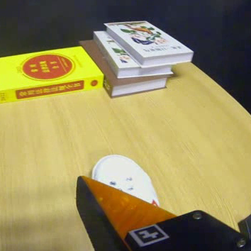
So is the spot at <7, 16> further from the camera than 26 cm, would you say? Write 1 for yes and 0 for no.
1
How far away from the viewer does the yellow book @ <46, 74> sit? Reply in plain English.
50.3 cm.
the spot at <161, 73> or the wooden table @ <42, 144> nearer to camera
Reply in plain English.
The nearer one is the wooden table @ <42, 144>.
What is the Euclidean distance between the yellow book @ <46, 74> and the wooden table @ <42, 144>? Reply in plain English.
Around 20.8 cm, point to point.
